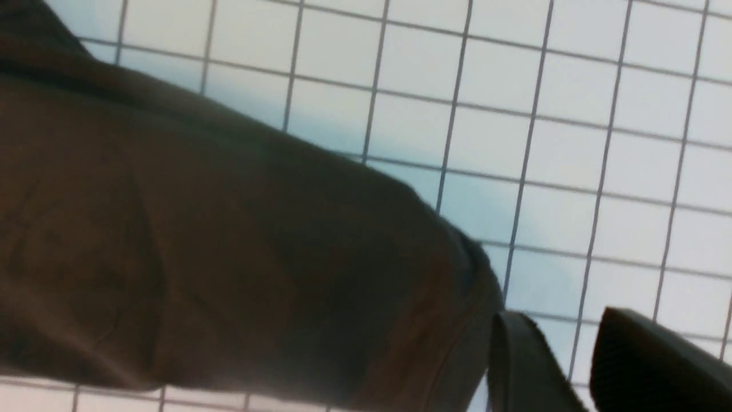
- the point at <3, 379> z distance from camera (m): 0.291
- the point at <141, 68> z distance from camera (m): 0.292
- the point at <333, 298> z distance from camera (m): 0.252
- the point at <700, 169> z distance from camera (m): 0.306
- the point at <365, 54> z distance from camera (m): 0.294
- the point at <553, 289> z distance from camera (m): 0.304
